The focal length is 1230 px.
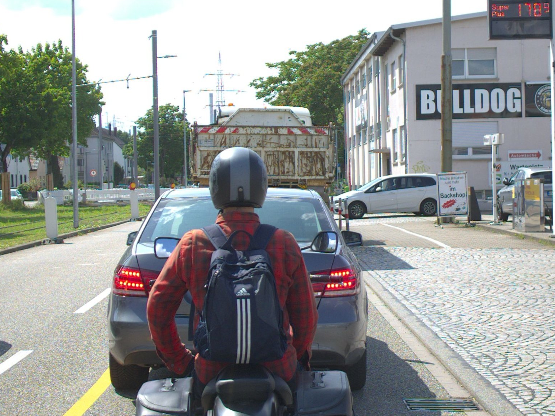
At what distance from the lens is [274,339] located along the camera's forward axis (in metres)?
4.56

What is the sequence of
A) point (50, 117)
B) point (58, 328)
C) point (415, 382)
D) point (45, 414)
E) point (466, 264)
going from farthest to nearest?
point (50, 117), point (466, 264), point (58, 328), point (415, 382), point (45, 414)

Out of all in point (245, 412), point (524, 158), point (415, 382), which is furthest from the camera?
point (524, 158)

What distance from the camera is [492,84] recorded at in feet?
162

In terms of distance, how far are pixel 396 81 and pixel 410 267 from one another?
3935 centimetres

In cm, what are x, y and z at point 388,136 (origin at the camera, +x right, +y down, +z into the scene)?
(572, -366, 6374)

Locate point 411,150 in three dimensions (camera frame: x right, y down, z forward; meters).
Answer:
(5.72, -2.43, 52.65)

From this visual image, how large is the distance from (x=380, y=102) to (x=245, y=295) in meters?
63.8

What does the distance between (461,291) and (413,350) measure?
518cm

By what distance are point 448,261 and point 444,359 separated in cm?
1121

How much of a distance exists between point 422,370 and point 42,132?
65.0 metres

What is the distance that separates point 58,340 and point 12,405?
331 cm

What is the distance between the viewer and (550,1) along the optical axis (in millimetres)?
25564

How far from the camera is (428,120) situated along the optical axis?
4948 centimetres

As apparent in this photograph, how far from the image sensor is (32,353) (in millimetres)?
10965

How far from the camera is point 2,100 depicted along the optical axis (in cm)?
7153

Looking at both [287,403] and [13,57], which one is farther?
[13,57]

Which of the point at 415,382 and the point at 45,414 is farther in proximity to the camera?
the point at 415,382

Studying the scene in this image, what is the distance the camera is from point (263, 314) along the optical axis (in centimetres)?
459

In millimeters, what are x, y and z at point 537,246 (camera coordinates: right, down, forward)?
(5125, 762, 24329)

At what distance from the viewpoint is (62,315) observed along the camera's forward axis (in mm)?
14011

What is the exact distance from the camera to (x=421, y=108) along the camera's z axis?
162 feet

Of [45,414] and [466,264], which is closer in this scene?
[45,414]
